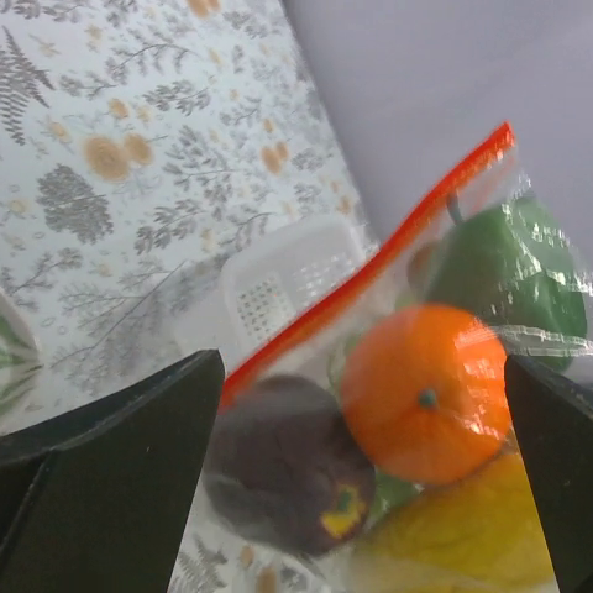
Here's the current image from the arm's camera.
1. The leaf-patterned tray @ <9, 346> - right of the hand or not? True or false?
False.
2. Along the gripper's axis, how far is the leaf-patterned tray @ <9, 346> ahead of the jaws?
Roughly 90mm.
